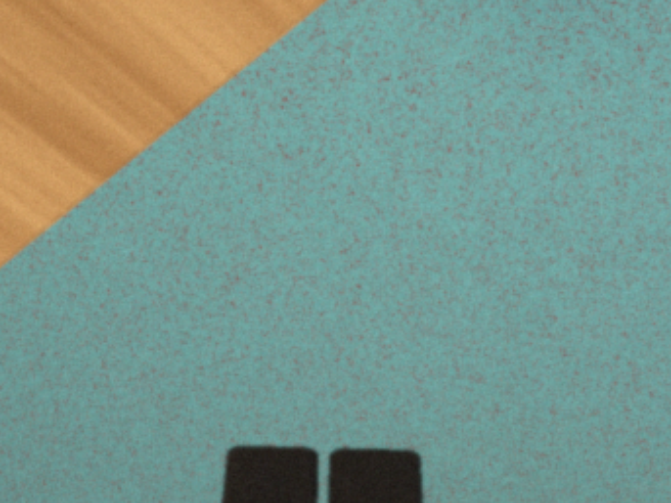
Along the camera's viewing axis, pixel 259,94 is 100.3cm out.
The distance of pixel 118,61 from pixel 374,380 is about 100.1cm.
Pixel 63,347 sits 121.3cm from the camera.
